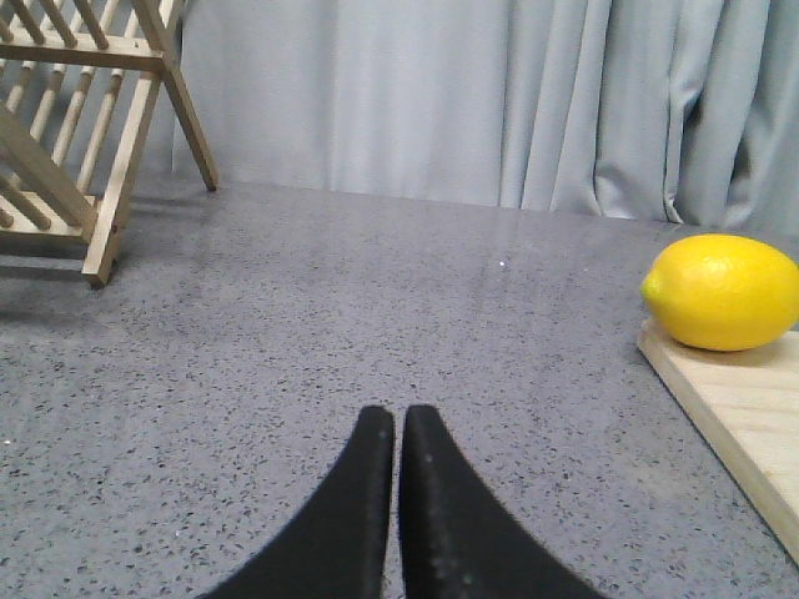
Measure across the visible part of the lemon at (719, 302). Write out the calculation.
Real size ≈ 6.3 cm
Edge pixels: (719, 233), (719, 350)
Apparent size = 350 - 233 = 117 px
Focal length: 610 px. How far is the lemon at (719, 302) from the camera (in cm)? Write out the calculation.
Distance = focal length × real size / apparent size = 610 × 6.3 / 117 = 32.8 cm
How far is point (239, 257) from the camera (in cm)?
47.8
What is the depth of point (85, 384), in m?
0.299
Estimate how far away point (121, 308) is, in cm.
37.9
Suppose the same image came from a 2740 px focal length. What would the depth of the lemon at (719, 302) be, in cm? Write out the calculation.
Distance = focal length × real size / apparent size = 2740 × 6.3 / 117 = 147.5 cm
